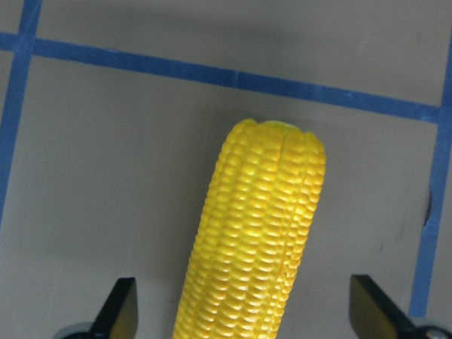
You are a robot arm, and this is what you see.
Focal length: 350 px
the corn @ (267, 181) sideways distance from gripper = Right: 0.4in.
